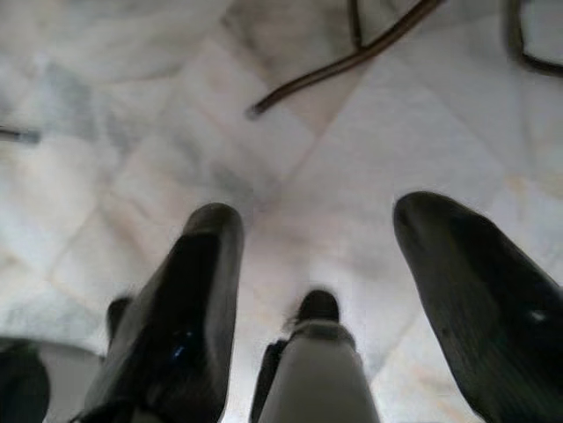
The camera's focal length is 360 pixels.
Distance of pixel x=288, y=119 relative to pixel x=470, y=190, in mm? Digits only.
350
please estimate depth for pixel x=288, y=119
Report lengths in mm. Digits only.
674
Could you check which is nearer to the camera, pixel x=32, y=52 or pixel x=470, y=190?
pixel x=470, y=190
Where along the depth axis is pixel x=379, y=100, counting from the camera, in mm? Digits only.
661
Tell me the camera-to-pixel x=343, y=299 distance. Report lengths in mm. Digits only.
621
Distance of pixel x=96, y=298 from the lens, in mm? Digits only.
669
